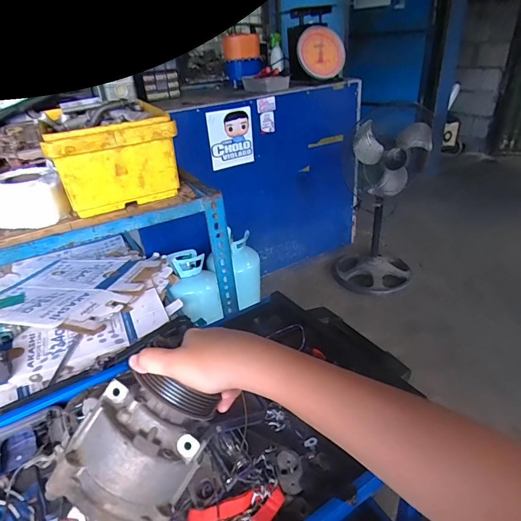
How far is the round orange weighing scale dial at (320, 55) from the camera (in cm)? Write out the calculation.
Endpoints: (320, 25), (320, 80)
Real size ≈ 23.7 cm
Size in the image = 80 - 25 = 55 px
Focal length ≈ 370 px
Depth = focal length * real size / size in the image = 370 * 23.7 / 55 = 159.4 cm
